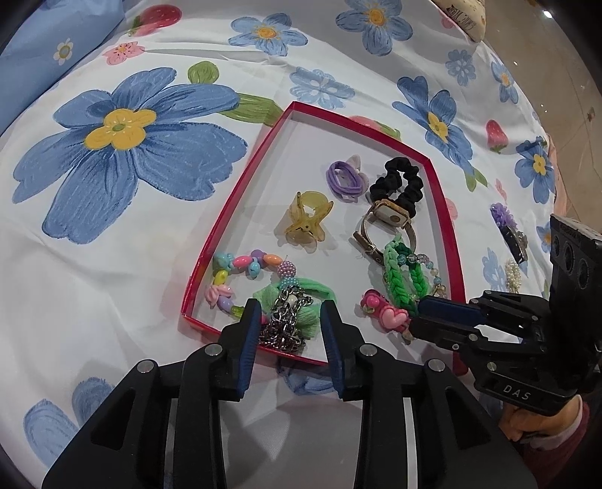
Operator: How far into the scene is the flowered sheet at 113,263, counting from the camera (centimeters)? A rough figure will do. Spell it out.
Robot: Twelve centimetres
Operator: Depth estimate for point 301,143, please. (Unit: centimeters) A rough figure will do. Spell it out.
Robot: Twenty-five centimetres
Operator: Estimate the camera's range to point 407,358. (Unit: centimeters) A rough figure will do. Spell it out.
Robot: Fifteen centimetres
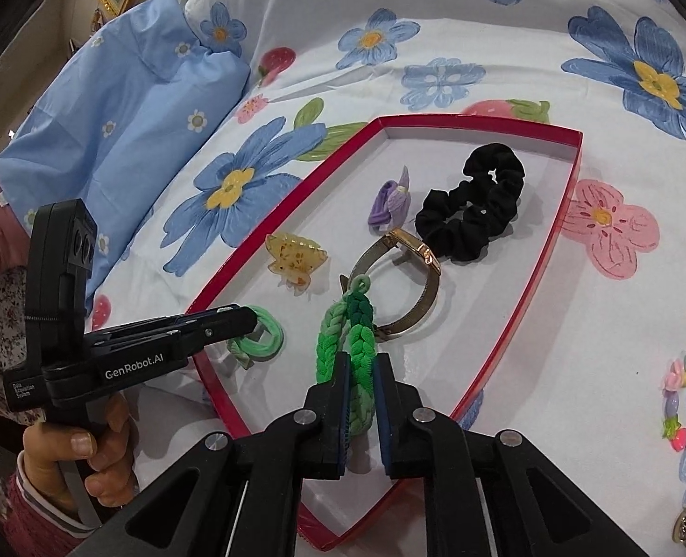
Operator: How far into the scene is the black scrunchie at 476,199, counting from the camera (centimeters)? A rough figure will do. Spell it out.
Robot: Seventeen centimetres
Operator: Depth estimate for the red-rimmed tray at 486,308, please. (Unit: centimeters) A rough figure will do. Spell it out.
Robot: Fourteen centimetres
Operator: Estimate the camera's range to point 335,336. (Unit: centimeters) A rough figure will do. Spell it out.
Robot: Fourteen centimetres
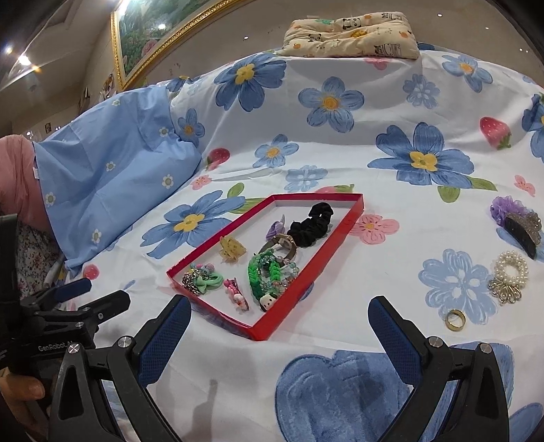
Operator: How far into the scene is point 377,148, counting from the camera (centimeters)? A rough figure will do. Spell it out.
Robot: Fifty centimetres
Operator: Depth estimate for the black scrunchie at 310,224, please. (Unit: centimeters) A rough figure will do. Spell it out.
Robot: Thirty-three centimetres
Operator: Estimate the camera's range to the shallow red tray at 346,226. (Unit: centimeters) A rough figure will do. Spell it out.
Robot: Thirty centimetres
